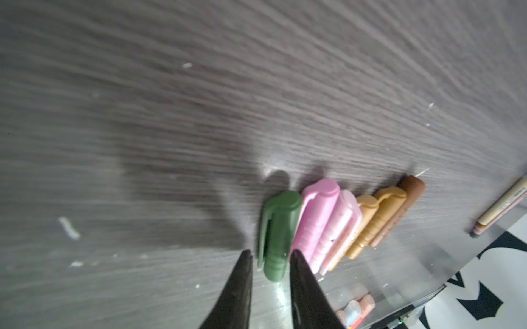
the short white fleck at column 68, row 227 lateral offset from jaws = 0.064m left.
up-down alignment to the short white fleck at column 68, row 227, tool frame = 0.043m up.
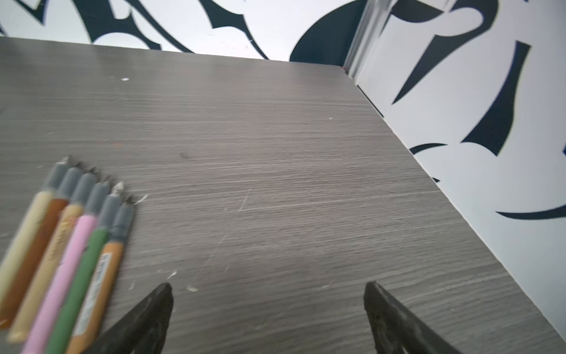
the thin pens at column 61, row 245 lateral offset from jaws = 0.151m left.
